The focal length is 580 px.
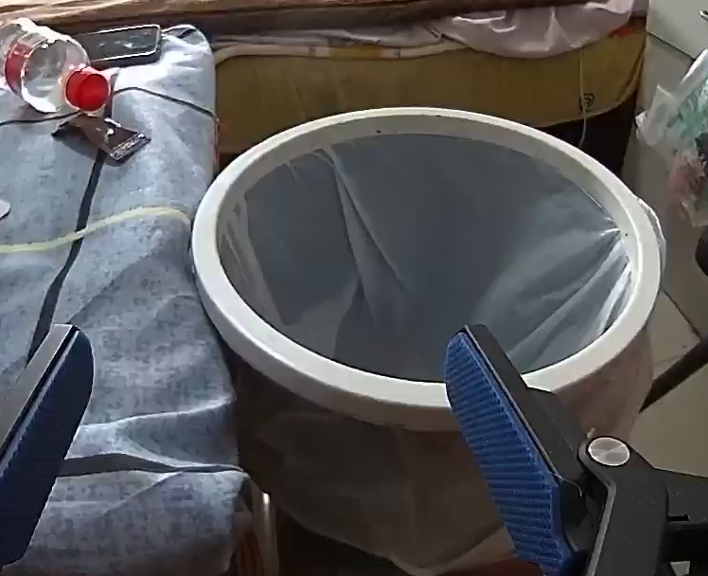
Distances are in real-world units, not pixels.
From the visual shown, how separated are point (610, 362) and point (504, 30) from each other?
772mm

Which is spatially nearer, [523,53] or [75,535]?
[75,535]

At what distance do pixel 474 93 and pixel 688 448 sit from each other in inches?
25.67

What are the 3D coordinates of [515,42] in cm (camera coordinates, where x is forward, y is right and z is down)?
(84.8, 26.8, -37.6)

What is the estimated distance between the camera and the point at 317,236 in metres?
0.399

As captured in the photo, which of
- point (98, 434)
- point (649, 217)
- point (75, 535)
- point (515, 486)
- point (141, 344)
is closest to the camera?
point (515, 486)

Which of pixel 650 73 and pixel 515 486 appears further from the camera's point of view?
pixel 650 73

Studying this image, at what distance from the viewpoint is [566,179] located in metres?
0.342

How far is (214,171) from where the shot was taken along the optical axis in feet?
1.205

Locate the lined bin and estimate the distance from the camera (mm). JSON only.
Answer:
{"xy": [423, 254], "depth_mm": 418}

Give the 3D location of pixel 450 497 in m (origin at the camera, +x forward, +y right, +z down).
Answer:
(0.249, 0.045, 0.094)

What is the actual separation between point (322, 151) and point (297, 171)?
2.2 centimetres

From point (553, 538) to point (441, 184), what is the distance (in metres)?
0.340

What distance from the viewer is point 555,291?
1.135 feet

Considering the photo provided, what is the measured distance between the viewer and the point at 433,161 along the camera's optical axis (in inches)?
15.29

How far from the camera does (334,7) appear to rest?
0.808m

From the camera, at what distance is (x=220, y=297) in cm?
24.3

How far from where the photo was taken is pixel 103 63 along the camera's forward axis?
0.455 metres
